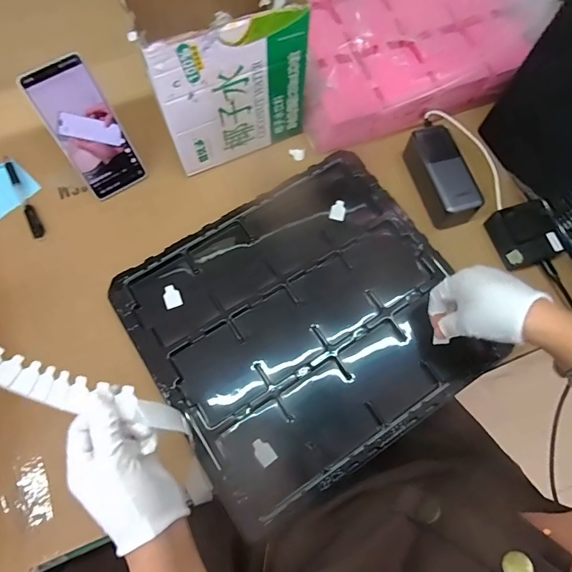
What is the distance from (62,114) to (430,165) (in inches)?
18.34

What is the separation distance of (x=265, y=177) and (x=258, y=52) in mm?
166

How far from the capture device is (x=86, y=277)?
0.543 m

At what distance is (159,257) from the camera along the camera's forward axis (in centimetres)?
54.0

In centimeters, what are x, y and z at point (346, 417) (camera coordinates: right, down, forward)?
(6.9, 14.9, 48.7)

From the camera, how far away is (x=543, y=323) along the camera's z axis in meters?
0.395

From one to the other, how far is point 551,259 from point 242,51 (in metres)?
0.460

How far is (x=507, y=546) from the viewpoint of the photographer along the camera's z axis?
0.262 meters

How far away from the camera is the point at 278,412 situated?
0.486 metres

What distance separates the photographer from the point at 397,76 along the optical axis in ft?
1.927

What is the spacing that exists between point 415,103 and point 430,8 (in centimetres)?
18.6

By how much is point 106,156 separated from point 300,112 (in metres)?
0.266

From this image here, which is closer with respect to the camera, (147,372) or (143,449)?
(143,449)

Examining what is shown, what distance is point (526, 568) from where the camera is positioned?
24.9 centimetres

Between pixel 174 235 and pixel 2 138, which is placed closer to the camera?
pixel 174 235

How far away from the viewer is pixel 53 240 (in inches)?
22.41

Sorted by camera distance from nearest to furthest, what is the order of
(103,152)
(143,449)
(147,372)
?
(143,449) < (147,372) < (103,152)

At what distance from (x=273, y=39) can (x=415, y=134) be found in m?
0.228

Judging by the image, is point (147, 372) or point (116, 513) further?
point (147, 372)

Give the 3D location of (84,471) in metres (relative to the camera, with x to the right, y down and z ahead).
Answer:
(-0.160, 0.147, 0.340)

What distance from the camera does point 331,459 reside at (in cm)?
47.0

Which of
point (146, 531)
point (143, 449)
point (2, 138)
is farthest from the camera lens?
point (2, 138)

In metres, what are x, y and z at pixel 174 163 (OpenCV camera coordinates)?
(-0.157, -0.173, 0.606)
